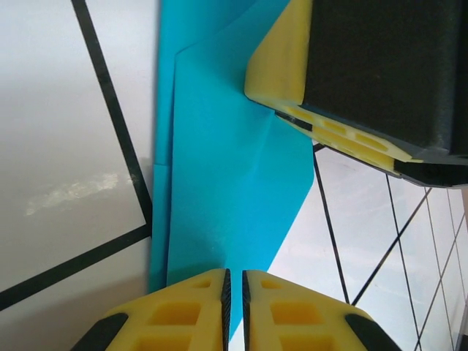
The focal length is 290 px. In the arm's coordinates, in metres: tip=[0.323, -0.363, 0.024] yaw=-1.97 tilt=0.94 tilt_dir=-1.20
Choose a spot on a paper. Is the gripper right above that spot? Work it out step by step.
Paper: pixel (219, 168)
Going straight down, the gripper lands at: (207, 275)
Error right in the picture ≈ 0.002 m
Error up in the picture ≈ 0.039 m
Picture right, in the arm's axes = (cos(yaw), sin(yaw)) = (cos(-1.97), sin(-1.97)) = (-0.389, -0.921)
Picture up, in the arm's axes = (-sin(yaw), cos(yaw)) = (0.921, -0.389)
Move = error right × picture right + error up × picture up = 0.002 × (-0.389, -0.921) + 0.039 × (0.921, -0.389) = (0.035, -0.017) m
New position = tip + move = (0.323, -0.363) + (0.035, -0.017) = (0.358, -0.380) m
Distance to move = √(0.035² + (-0.017)²) = 0.039 m
Lined up (within 0.02 m)? 0.039 ≥ 0.02, so no
